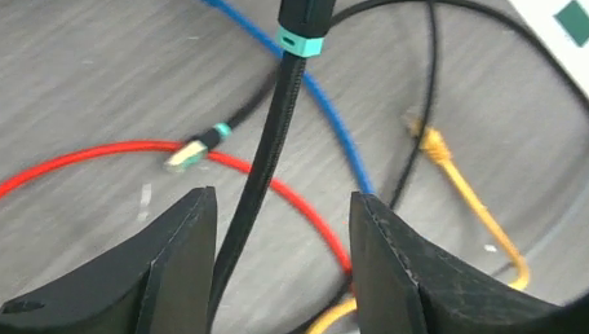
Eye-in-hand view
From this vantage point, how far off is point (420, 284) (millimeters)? 83 mm.
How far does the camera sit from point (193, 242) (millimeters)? 112 mm.
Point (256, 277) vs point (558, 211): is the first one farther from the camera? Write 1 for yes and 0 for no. 0
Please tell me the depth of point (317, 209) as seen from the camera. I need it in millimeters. 372 mm.
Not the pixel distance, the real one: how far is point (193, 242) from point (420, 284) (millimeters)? 48 mm.
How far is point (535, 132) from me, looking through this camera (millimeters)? 432 mm.
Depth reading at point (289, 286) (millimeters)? 358 mm.
